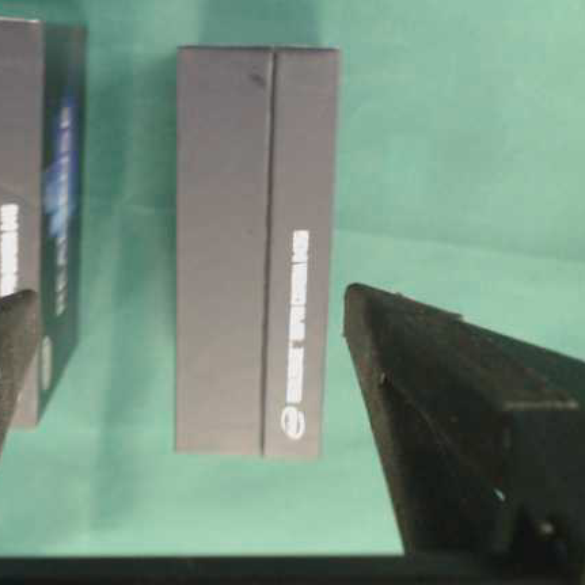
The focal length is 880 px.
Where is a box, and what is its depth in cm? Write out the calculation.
Location: (257, 109)
Edges: (255, 453), (258, 47)
Size in the image = √((258 − 255)² + (453 − 47)²) = 406 px
Real size ≈ 14.2 cm
Distance from the camera = focal length × real size ÷ size in the image = 880 × 14.2 ÷ 406 = 30.8 cm
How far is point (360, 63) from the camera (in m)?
0.367
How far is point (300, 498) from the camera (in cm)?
41.7
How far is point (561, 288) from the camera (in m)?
0.384
